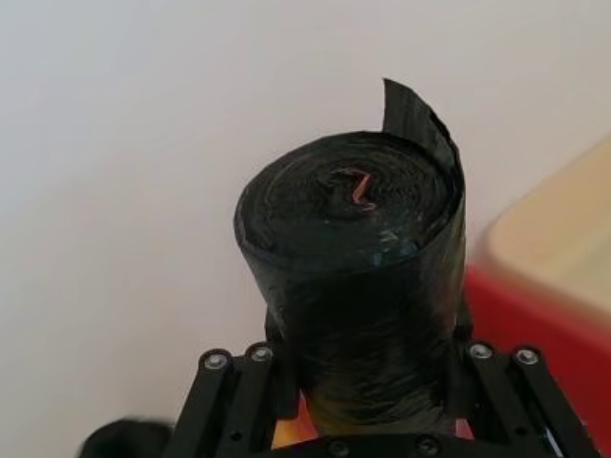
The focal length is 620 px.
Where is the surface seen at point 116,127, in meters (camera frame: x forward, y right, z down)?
(0.333, -0.099, -0.053)

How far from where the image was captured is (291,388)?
16.0 centimetres

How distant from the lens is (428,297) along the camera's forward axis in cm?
13.7

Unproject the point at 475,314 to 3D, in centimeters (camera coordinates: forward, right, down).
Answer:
(46.2, 13.1, 6.6)

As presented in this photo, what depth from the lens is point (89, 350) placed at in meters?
0.35

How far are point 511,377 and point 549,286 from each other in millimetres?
277

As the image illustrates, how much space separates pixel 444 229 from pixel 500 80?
37.9 centimetres

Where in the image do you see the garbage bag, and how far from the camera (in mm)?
(353,285), 127 mm

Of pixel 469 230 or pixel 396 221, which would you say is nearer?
pixel 396 221

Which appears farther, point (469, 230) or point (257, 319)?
point (469, 230)

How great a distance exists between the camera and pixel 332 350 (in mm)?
144

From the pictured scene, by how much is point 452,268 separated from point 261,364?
54mm

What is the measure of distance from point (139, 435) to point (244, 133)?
0.585ft

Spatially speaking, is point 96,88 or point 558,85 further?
point 558,85

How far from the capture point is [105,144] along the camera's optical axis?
0.33m

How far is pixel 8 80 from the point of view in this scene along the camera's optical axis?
304 mm

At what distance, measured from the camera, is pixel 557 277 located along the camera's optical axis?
1.747 ft

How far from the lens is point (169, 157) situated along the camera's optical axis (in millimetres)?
351
